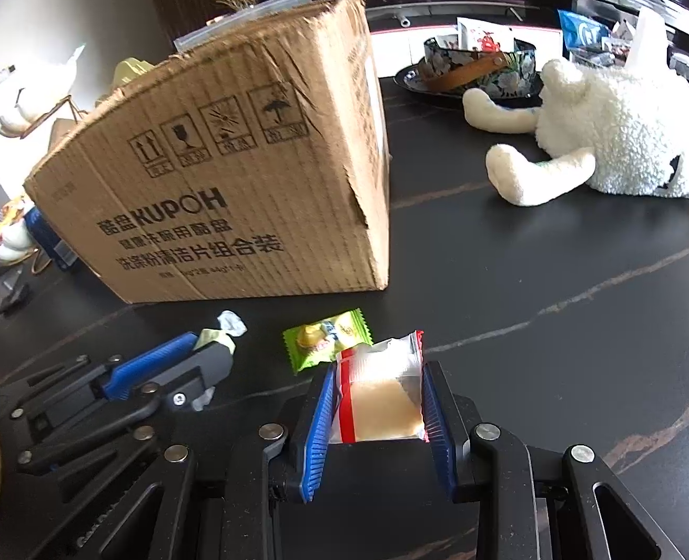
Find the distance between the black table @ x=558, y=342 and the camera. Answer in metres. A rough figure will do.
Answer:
0.15 metres
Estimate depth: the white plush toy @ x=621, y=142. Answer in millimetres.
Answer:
157 millimetres
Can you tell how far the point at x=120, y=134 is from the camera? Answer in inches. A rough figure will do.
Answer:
4 inches
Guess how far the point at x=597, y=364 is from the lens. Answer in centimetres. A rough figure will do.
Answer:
13 centimetres
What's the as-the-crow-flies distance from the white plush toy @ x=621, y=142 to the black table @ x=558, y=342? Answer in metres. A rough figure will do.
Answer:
0.16 metres
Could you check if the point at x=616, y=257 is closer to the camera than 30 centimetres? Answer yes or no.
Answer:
yes
